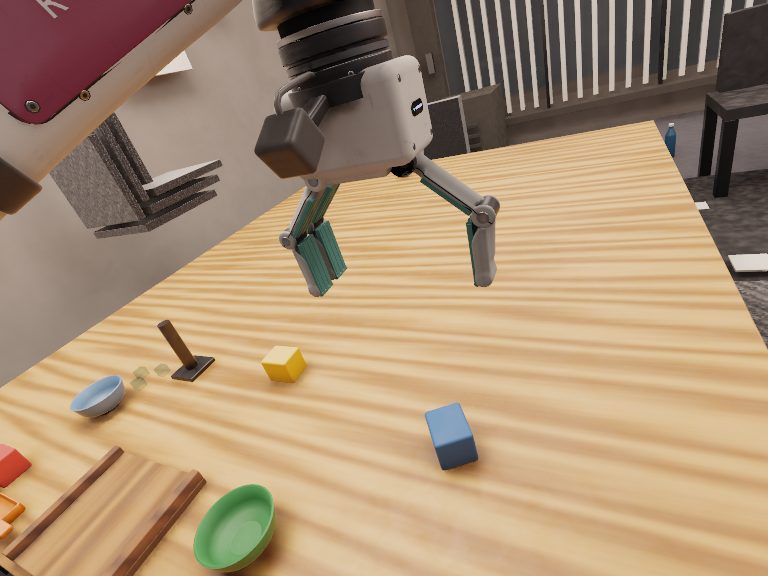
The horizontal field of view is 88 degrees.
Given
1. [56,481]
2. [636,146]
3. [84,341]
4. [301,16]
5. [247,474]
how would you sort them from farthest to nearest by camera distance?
[636,146]
[84,341]
[56,481]
[247,474]
[301,16]

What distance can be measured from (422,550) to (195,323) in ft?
2.881

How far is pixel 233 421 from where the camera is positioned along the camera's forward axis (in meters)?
0.698

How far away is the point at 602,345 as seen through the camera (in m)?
0.613

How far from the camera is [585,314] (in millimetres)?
684

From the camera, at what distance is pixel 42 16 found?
0.131 m

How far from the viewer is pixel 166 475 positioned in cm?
61.5

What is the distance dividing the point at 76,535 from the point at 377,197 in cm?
136.2

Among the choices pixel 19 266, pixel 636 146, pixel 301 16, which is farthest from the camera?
pixel 19 266

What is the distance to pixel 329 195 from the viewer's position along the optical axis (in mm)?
298

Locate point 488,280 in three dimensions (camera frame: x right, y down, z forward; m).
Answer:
(0.070, -0.005, 0.267)

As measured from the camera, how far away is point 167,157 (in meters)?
2.170

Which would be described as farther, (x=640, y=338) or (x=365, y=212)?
(x=365, y=212)

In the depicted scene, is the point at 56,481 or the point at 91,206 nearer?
the point at 56,481

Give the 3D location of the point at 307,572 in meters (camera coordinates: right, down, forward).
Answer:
(-0.086, 0.320, 0.446)

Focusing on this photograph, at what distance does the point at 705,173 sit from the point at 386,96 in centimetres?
332.7

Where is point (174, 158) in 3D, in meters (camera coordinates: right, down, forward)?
(-1.166, -0.721, 2.206)

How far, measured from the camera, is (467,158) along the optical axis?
69.91 inches

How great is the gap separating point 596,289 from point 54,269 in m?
2.063

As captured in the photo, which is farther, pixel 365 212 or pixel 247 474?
pixel 365 212

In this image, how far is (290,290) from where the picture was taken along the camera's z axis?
1.097 meters

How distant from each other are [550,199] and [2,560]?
1346 mm

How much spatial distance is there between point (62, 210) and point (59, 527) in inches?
64.47
